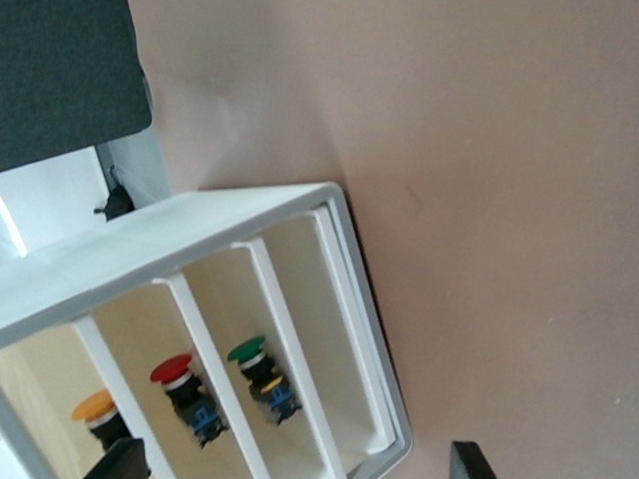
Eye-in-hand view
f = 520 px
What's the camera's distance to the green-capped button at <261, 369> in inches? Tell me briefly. The depth of the green-capped button at <261, 369> is 18.3 inches.
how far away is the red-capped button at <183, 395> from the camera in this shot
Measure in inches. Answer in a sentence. In this image, the depth of the red-capped button at <183, 395> is roughly 17.3 inches.
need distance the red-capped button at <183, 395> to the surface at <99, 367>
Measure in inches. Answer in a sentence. The surface at <99, 367> lies at a distance from the red-capped button at <183, 395> of about 4.7 inches.
